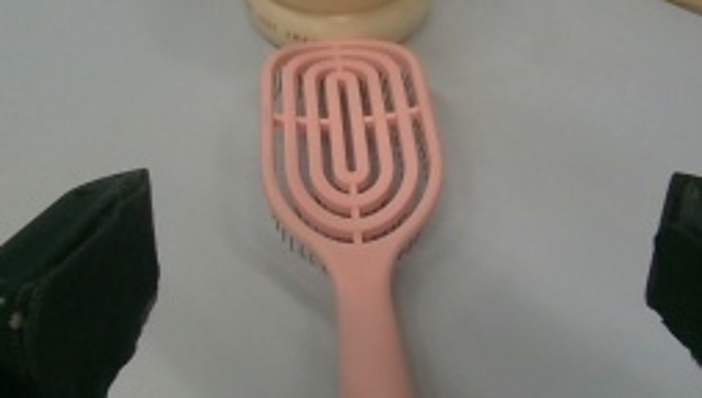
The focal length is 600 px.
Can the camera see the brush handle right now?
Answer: yes
